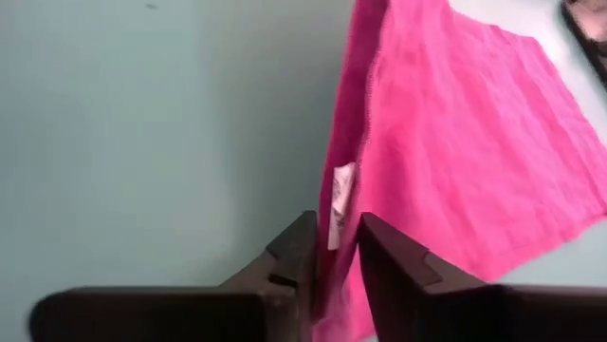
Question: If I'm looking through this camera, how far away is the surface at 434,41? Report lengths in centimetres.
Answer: About 24.0 centimetres.

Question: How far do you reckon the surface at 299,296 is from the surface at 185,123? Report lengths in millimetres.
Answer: About 107 millimetres.

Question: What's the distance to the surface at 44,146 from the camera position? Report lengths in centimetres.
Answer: About 11.0 centimetres.

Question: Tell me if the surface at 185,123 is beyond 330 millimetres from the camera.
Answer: No.

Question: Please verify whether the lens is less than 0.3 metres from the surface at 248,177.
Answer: Yes.

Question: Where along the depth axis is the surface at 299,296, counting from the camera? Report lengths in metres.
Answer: About 0.064 metres.

